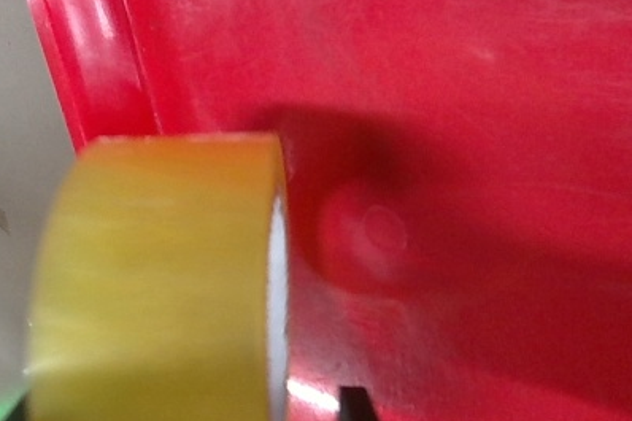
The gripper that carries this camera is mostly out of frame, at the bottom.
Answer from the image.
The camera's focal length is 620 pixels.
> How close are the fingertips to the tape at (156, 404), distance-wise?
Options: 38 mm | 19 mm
38 mm
